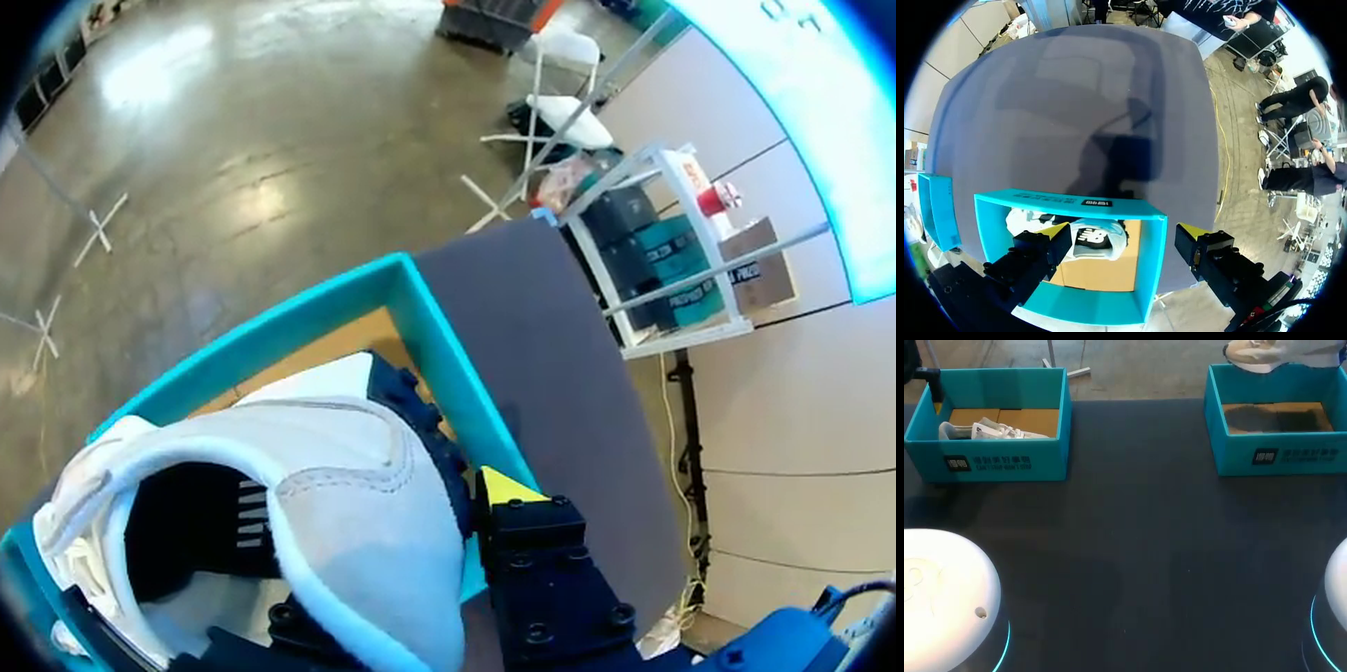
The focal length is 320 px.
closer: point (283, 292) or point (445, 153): point (283, 292)
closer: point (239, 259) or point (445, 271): point (445, 271)
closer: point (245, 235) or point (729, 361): point (245, 235)
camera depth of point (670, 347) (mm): 1177
